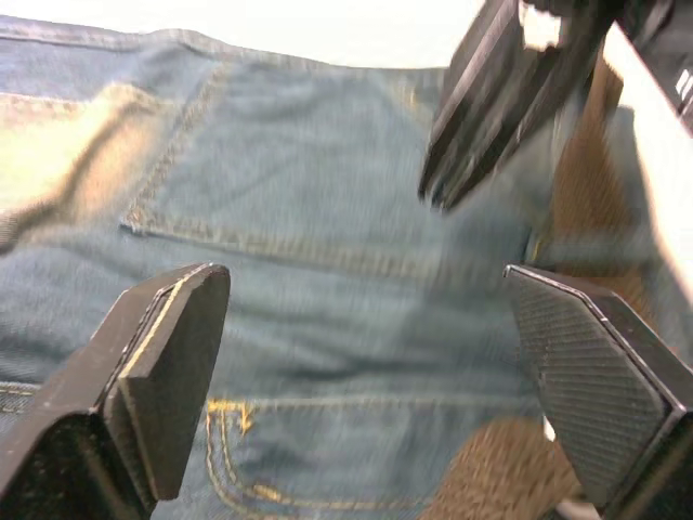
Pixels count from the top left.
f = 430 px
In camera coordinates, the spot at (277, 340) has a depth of 7.0 in.
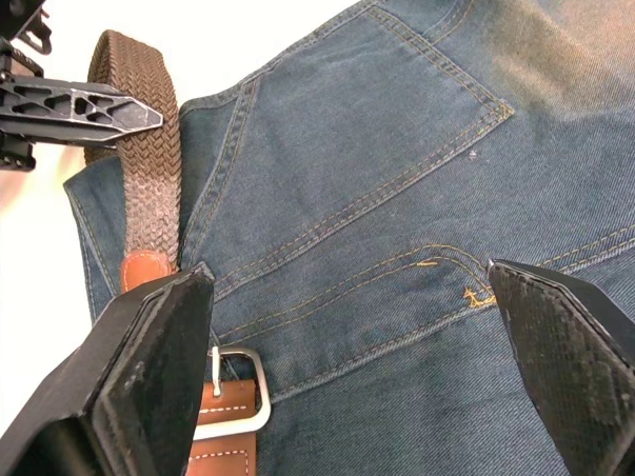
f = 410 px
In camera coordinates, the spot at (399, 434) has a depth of 7.2 in.
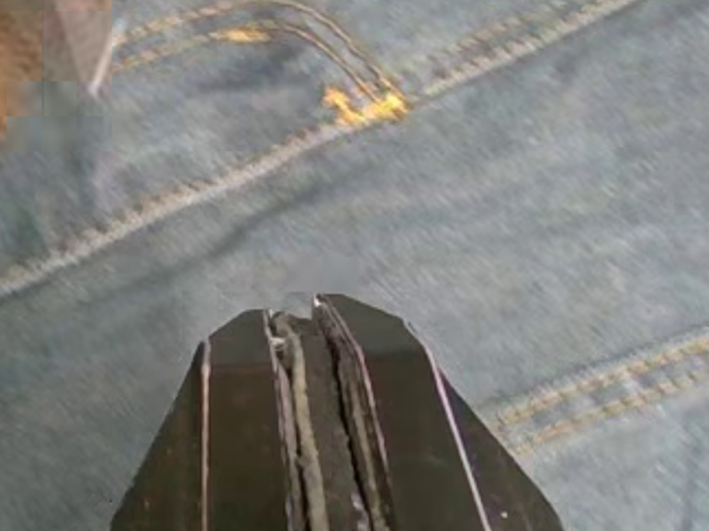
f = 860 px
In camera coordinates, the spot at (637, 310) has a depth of 8.3 in.
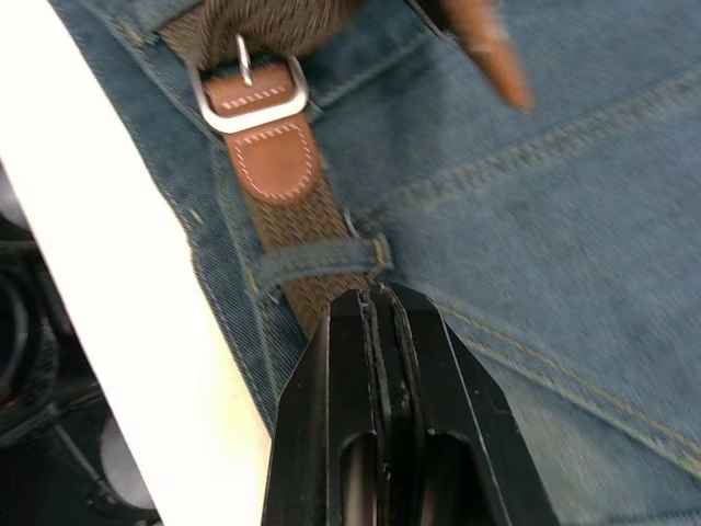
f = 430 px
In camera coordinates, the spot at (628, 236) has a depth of 6.3 in.
